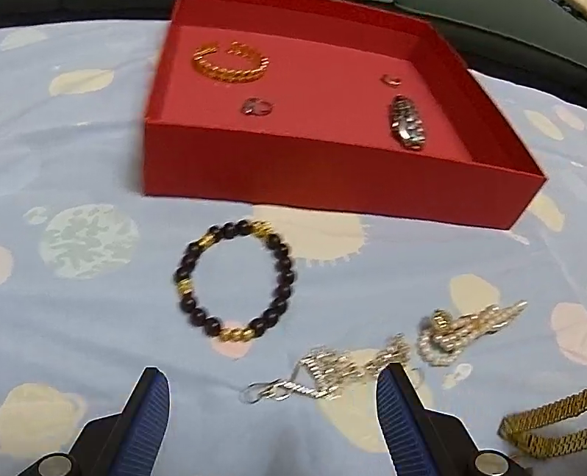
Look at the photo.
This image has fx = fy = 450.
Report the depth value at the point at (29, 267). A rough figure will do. 0.19 metres
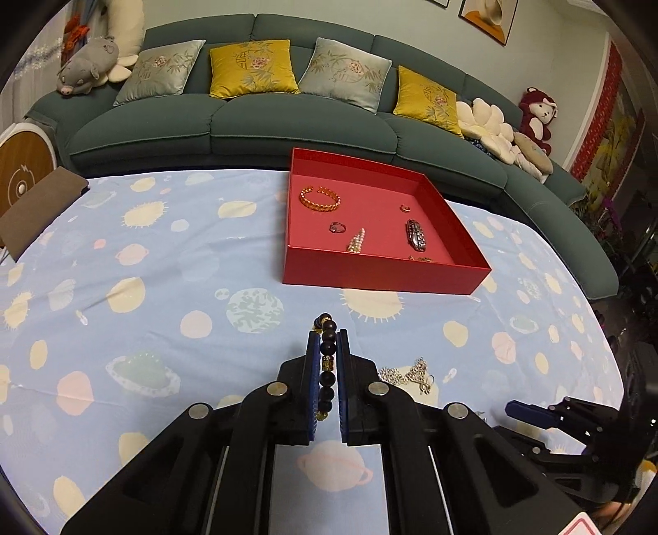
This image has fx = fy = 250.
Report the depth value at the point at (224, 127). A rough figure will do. 0.72 metres
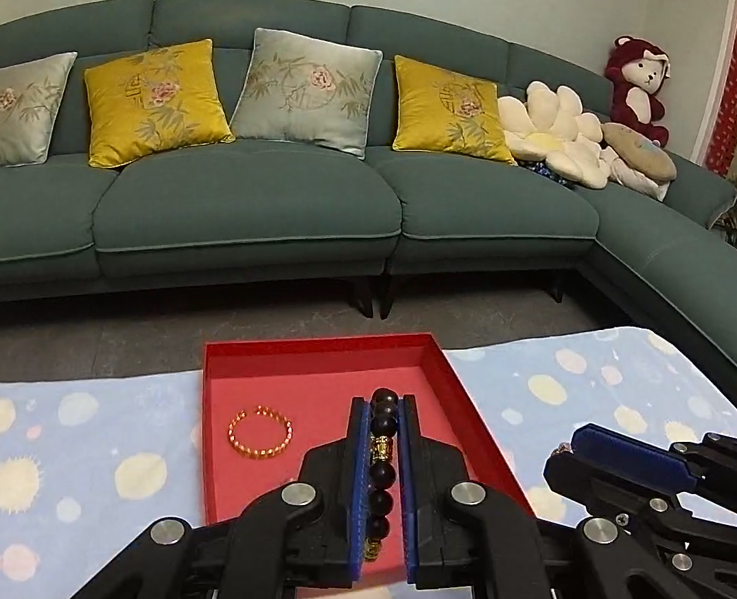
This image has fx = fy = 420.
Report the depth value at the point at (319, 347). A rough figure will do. 0.43 metres
